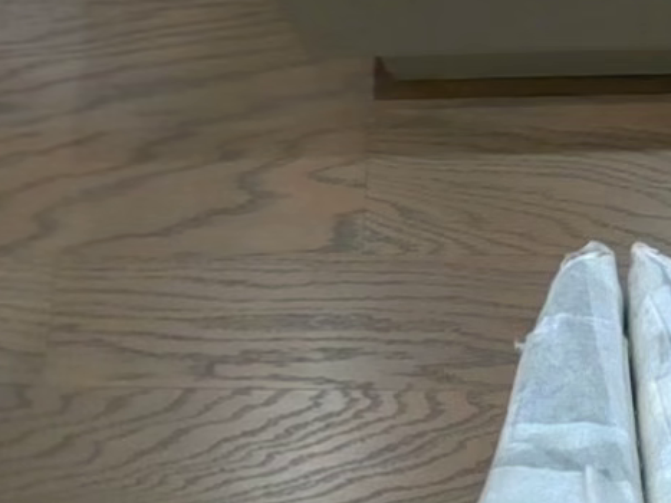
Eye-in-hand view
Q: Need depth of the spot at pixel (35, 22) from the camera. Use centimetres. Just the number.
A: 107.1
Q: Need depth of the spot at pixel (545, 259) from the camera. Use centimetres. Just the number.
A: 84.2
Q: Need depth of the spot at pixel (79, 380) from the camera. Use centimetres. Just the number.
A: 94.3
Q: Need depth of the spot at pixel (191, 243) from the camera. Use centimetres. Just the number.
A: 95.3
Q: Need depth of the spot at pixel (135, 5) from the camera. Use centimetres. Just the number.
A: 104.7
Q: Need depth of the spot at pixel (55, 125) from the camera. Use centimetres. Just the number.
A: 102.9
